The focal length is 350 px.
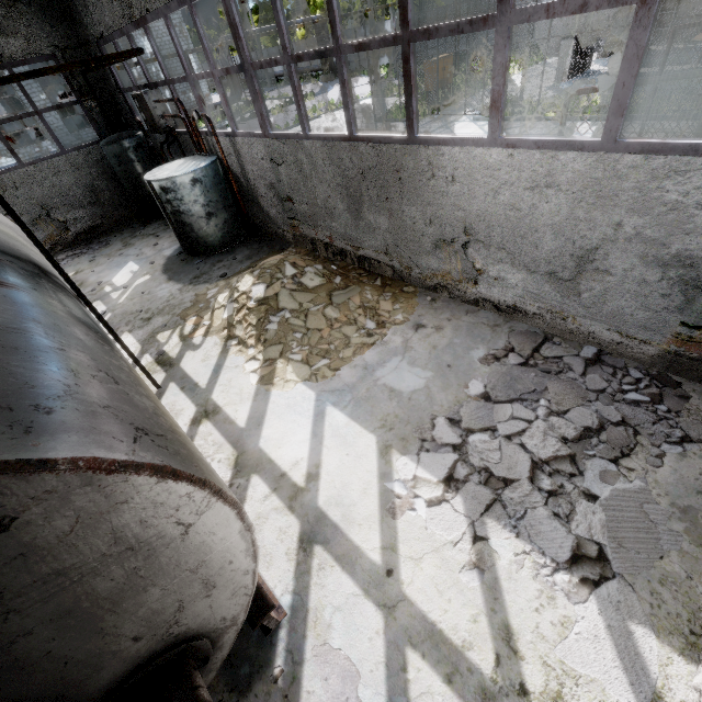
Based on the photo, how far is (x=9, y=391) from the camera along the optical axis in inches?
68.2

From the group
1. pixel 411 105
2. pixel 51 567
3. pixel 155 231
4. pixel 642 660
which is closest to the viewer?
pixel 51 567

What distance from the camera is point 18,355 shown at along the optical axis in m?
2.08

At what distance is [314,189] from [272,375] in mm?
4285

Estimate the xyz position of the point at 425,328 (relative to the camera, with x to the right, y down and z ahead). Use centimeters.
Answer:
(130, -40, 618)

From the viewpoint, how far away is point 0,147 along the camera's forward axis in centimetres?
2655

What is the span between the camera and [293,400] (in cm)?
551

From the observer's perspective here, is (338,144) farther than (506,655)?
Yes

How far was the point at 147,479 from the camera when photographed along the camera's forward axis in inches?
69.9

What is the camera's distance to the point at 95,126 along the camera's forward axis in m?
12.4

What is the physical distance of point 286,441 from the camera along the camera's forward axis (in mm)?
4977

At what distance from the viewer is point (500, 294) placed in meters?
5.81

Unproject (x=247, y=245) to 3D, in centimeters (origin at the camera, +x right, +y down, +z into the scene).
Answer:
(-301, -307, 1020)

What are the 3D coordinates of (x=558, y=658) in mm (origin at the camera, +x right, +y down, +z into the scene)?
(1727, 2556, 2916)

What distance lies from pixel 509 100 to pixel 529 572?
19884 millimetres

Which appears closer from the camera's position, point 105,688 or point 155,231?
point 105,688

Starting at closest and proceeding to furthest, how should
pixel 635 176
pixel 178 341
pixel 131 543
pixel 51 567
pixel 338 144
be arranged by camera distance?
pixel 51 567
pixel 131 543
pixel 635 176
pixel 338 144
pixel 178 341

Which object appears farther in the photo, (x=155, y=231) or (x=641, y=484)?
(x=155, y=231)

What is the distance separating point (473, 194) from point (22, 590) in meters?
5.87

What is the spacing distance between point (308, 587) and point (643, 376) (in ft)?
16.2

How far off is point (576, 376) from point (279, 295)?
16.6 ft

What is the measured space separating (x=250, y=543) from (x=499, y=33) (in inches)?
221

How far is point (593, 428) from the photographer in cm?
423
